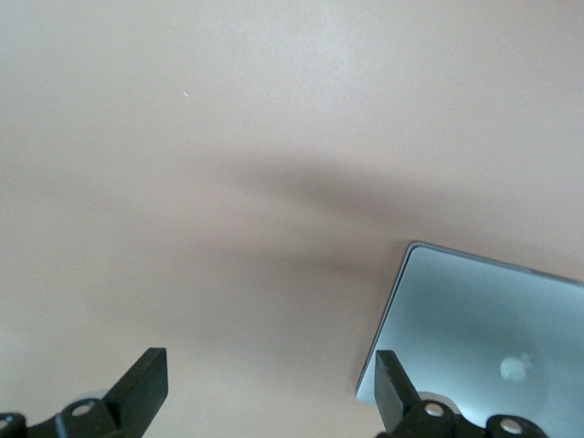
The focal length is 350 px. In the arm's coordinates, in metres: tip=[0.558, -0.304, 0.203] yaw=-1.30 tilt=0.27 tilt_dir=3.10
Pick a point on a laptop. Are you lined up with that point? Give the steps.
Laptop: at (484, 333)
Spot straight below the gripper: (301, 215)
Error right in the image ≈ 0.195 m
Error up in the image ≈ -0.128 m
Image right, in the arm's axes = (cos(yaw), sin(yaw)) = (cos(-1.30), sin(-1.30)) = (0.267, -0.964)
Image up, in the arm's axes = (-sin(yaw), cos(yaw)) = (0.964, 0.267)
Move = error right × image right + error up × image up = 0.195 × (0.267, -0.964) + (-0.128) × (0.964, 0.267) = (-0.071, -0.222) m
New position = tip + move = (0.558, -0.304) + (-0.071, -0.222) = (0.487, -0.526) m
Distance to move = √((-0.071)² + (-0.222)²) = 0.233 m
Lined up (within 0.02 m)? 0.233 ≥ 0.02, so no
